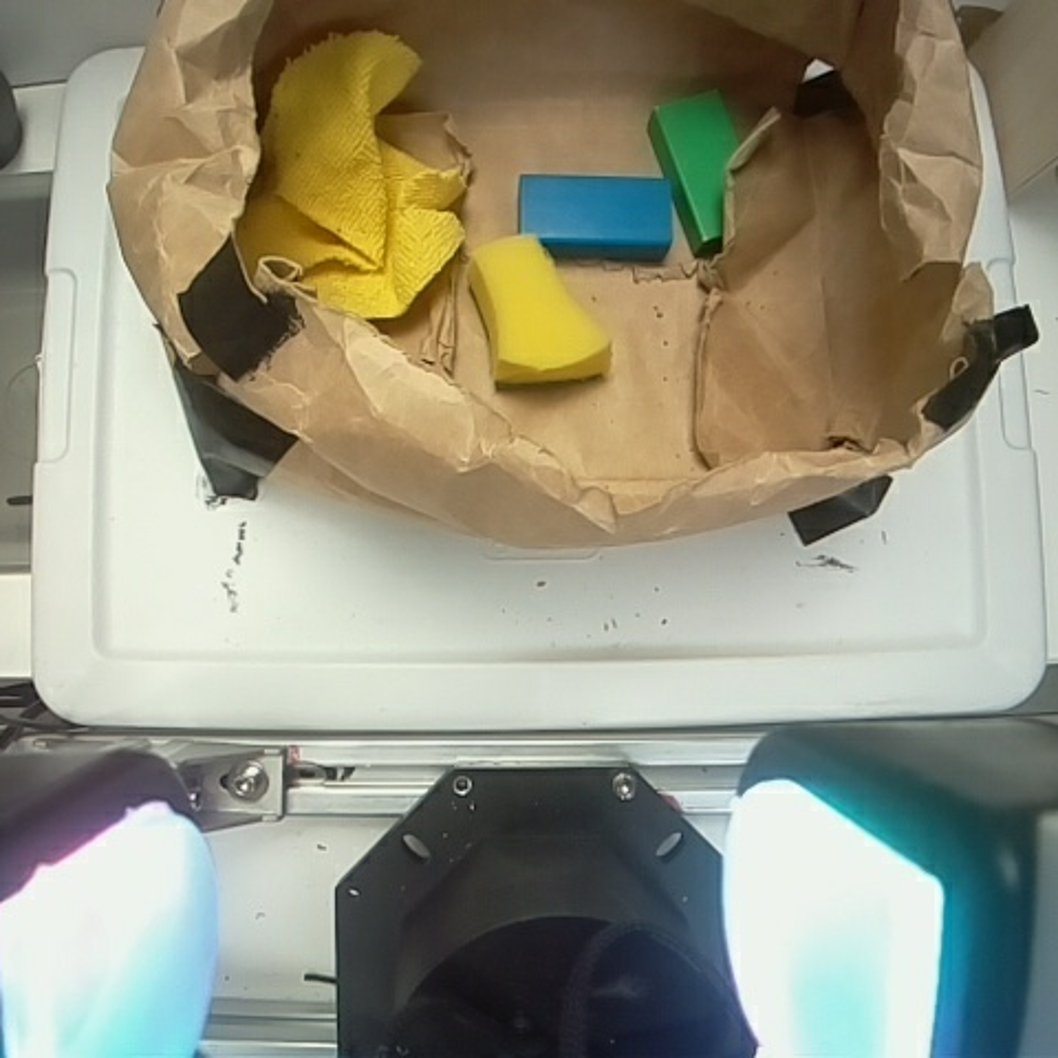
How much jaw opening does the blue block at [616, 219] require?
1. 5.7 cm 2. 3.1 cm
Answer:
2
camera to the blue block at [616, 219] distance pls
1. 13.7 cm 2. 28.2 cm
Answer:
2
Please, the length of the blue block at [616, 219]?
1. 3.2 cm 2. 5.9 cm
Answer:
2
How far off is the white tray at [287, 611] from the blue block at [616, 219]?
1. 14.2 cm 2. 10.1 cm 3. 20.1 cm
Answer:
3
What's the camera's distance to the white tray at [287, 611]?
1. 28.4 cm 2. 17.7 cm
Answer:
1
